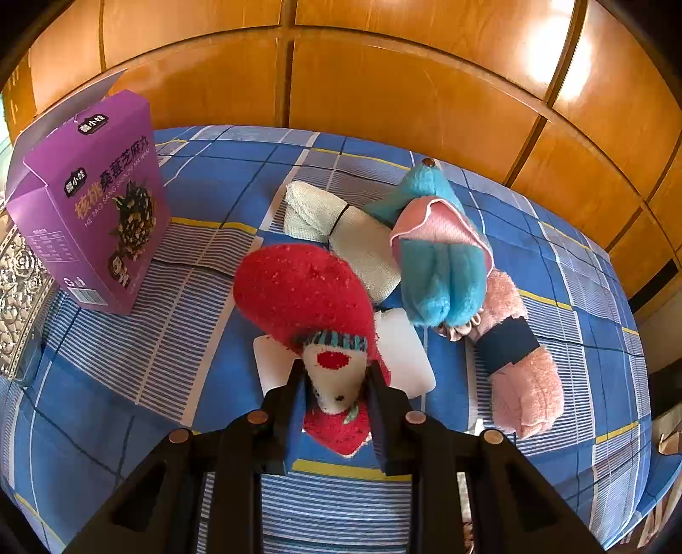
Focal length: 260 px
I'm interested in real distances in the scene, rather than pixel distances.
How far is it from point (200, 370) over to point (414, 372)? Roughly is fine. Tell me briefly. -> About 126 millimeters, straight-line.
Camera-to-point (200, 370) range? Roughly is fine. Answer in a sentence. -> It's about 137 millimeters away.
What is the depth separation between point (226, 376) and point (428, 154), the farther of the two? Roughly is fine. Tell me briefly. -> by 209 millimeters
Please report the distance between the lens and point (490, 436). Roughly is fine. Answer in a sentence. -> The camera is 63 millimeters from point (490, 436).
